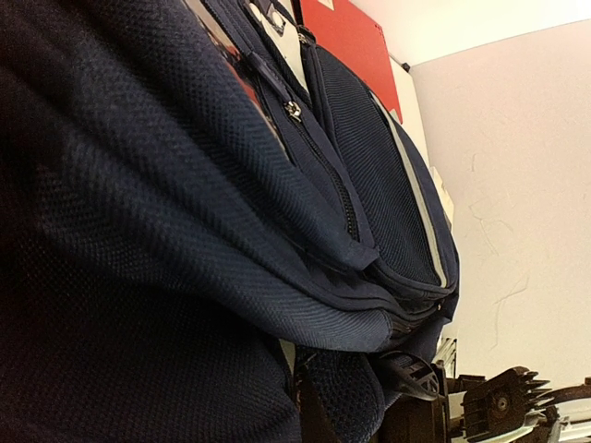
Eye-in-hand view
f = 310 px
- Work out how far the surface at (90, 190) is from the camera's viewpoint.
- That's 2.6 inches.
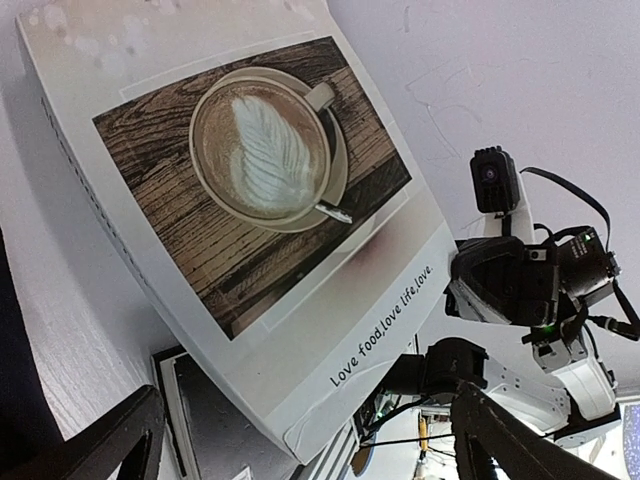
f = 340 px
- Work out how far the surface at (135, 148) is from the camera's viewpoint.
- That's 4.1 inches.
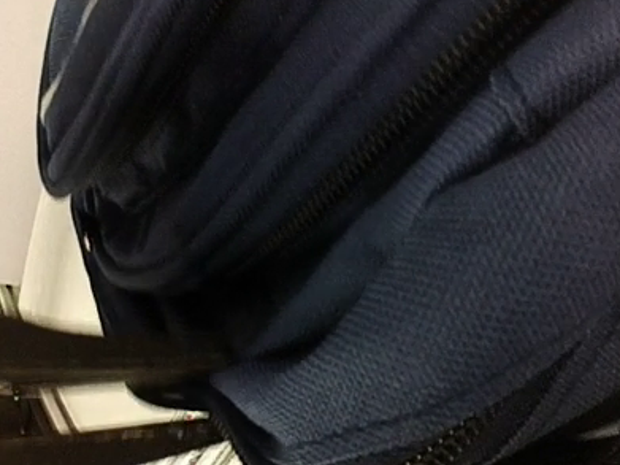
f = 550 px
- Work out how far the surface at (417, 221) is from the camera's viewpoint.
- That's 2.5 inches.
